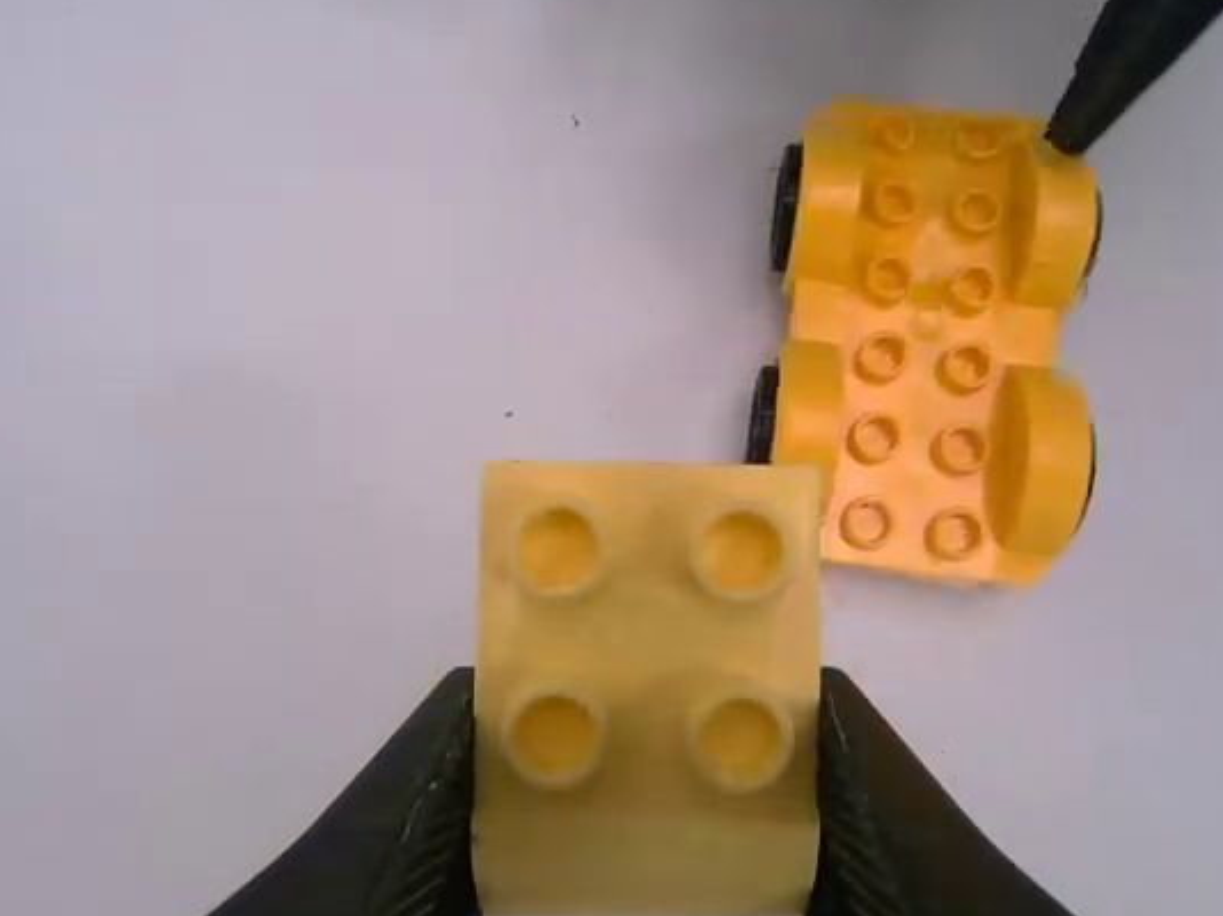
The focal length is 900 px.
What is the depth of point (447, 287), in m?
0.20
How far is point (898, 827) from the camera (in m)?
0.06
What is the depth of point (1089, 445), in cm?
15.3
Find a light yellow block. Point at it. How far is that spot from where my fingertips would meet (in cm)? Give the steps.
Where the fingertips would meet: at (635, 720), depth ≈ 9.5 cm
Light yellow block: at (649, 591), depth ≈ 8.3 cm
Forward = object depth − fingertip depth = 8.3 − 9.5 = -1.2 cm
Right of the fingertips ≈ 0.1 cm
Down from the fingertips ≈ -1.6 cm
Distance = √(forward² + right² + down²) = √((-1.2)² + 0.1² + (-1.6)²) = 2.0 cm
